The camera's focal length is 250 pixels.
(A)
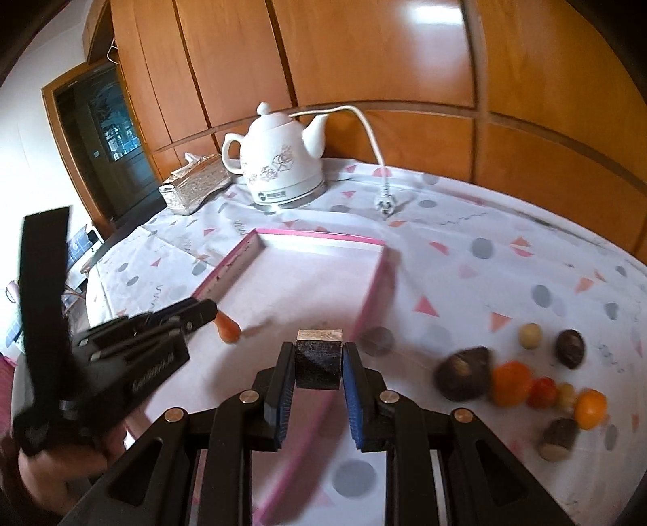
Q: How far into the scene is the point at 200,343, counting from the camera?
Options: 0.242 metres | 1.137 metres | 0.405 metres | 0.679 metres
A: 0.242 metres
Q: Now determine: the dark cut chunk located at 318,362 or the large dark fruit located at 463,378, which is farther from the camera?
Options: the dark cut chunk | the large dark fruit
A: the large dark fruit
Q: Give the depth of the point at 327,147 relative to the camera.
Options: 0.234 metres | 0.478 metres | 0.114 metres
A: 0.478 metres
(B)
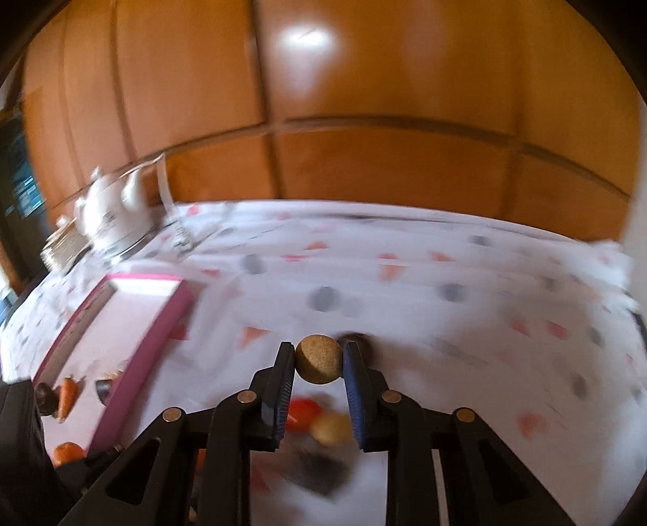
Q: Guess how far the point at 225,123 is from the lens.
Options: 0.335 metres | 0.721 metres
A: 0.335 metres
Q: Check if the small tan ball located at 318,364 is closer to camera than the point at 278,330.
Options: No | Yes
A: Yes
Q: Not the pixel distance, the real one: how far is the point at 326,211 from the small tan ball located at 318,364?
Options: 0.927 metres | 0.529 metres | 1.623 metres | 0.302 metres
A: 0.302 metres
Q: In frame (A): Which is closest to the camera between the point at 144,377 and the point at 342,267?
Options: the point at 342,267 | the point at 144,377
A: the point at 144,377
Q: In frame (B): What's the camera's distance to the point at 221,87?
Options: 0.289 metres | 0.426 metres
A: 0.289 metres
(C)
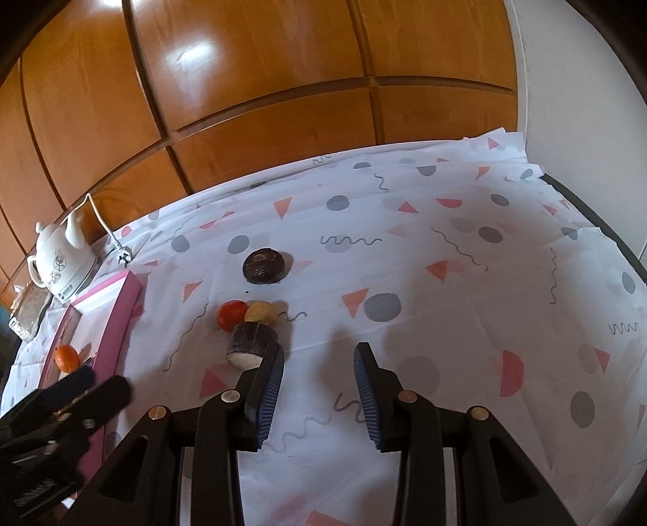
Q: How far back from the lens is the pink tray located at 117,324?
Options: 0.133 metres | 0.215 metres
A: 0.215 metres
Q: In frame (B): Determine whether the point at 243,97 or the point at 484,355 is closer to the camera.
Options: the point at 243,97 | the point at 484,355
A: the point at 484,355
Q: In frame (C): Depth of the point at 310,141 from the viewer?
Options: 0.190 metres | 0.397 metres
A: 0.397 metres
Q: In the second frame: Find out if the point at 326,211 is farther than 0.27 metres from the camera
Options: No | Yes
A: Yes
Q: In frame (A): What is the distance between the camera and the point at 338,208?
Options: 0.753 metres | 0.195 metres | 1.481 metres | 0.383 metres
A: 0.383 metres
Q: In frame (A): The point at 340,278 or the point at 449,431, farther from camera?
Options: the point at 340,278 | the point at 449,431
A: the point at 340,278
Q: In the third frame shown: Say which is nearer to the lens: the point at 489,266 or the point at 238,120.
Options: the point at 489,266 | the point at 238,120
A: the point at 489,266
